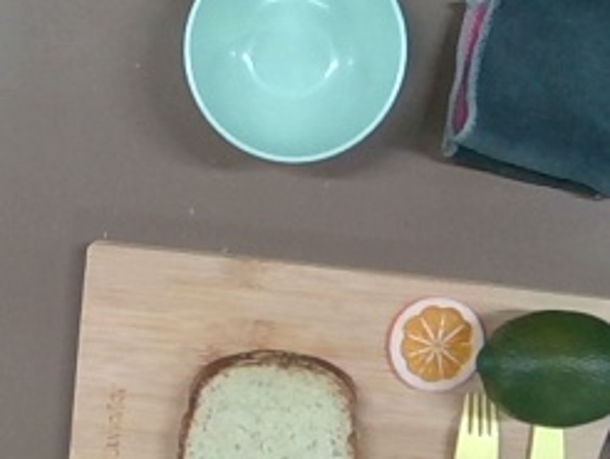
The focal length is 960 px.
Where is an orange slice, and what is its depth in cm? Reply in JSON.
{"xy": [432, 346], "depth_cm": 57.4}
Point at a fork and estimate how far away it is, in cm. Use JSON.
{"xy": [477, 447], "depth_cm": 57.7}
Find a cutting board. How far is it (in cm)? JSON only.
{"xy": [169, 311], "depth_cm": 57.9}
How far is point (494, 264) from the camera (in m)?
0.584
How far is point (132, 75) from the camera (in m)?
0.571
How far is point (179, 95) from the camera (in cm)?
57.3
